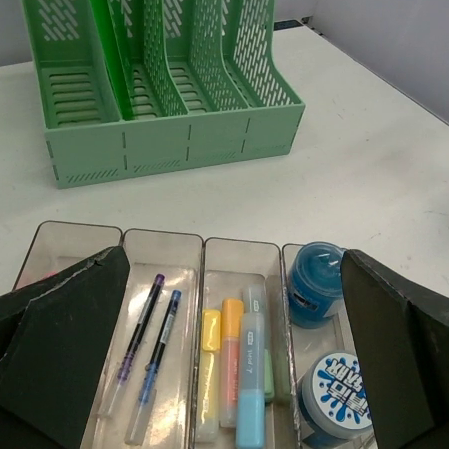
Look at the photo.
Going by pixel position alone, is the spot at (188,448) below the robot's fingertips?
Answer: yes
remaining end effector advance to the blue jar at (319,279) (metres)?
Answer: roughly 0.104 metres
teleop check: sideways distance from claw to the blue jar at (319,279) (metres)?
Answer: 0.073 metres right
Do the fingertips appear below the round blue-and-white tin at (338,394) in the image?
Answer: no
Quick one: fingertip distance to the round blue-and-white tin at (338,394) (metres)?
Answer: roughly 0.216 metres
